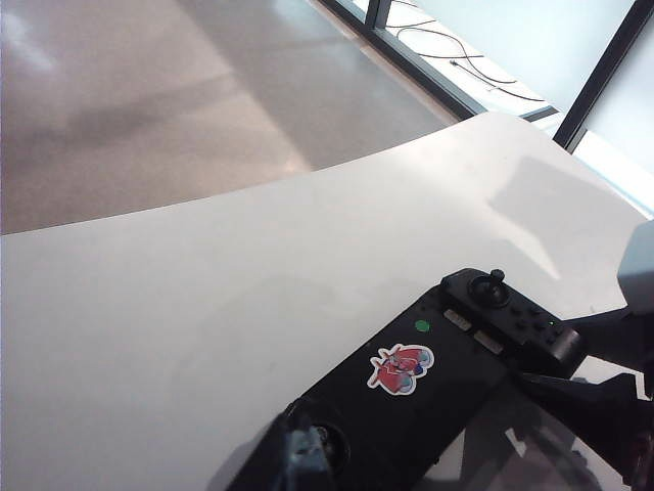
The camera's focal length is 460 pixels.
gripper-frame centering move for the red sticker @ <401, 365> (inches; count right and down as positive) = 2.0, 5.3
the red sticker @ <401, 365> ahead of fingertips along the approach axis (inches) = 6.4
